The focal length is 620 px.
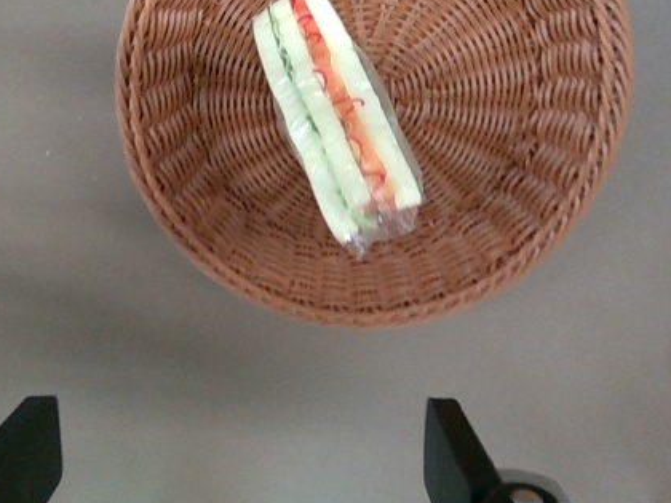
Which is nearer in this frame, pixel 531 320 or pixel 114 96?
pixel 114 96

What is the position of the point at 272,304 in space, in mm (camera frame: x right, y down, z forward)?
(-42, 34, 412)

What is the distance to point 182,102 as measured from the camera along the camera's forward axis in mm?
385

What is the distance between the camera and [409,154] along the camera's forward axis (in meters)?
0.327

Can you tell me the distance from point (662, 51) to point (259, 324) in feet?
1.101

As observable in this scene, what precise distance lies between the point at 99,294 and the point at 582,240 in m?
0.361

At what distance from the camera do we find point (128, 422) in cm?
52.8

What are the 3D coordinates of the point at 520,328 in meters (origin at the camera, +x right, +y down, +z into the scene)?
(0.141, 0.058, 0.491)

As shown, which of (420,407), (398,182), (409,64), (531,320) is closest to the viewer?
(398,182)

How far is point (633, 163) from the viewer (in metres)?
0.431

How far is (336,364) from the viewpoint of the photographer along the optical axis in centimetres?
50.4

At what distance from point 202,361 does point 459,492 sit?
0.404 m

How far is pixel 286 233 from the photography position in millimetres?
438

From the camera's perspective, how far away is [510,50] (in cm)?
37.9

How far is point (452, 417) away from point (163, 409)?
0.431 metres

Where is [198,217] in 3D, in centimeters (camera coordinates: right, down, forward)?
(-8.9, -2.2, 39.7)

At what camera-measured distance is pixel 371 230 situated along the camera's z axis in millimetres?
309

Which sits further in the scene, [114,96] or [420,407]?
[420,407]

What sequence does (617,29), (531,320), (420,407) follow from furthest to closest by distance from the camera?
1. (420,407)
2. (531,320)
3. (617,29)

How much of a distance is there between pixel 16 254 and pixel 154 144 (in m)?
0.169

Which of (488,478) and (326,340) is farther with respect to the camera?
(326,340)

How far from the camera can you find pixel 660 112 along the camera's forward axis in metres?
0.416

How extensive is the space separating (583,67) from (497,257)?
12.6 cm
